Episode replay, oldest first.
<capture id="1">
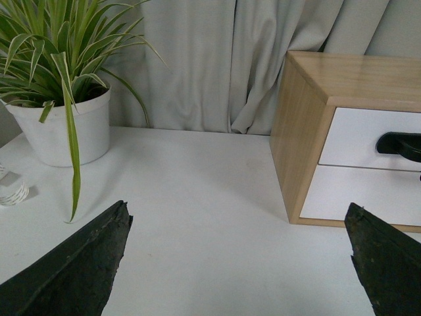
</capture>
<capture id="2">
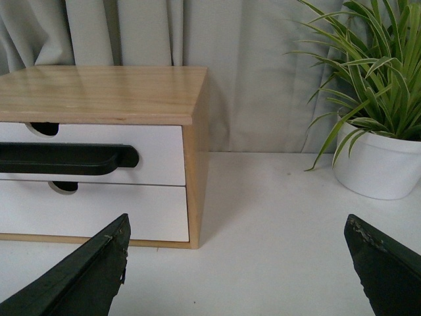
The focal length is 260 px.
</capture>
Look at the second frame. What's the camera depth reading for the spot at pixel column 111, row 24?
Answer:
492mm
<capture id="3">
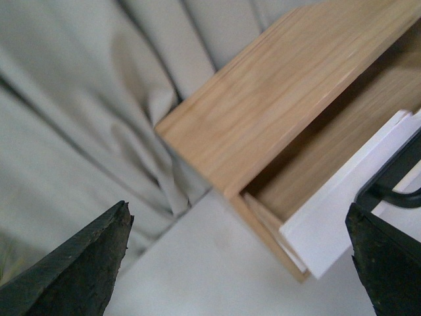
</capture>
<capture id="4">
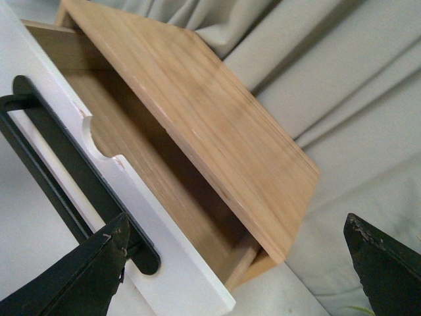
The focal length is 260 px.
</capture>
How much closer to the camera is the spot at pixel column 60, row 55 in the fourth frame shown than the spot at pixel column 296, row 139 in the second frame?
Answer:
314mm
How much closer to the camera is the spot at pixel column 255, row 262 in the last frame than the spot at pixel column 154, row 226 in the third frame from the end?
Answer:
120mm
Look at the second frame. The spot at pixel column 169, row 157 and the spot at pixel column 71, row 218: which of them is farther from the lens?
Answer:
the spot at pixel column 71, row 218
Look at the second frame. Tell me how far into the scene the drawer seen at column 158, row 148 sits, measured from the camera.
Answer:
295mm
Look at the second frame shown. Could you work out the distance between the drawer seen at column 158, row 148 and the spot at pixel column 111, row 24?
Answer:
340mm
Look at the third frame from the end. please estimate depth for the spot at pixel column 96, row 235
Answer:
84mm
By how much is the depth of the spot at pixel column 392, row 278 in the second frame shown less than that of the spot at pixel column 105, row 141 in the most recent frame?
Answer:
218mm
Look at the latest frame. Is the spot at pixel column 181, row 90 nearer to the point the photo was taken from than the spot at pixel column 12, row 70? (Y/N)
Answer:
N
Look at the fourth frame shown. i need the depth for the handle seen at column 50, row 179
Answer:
193mm
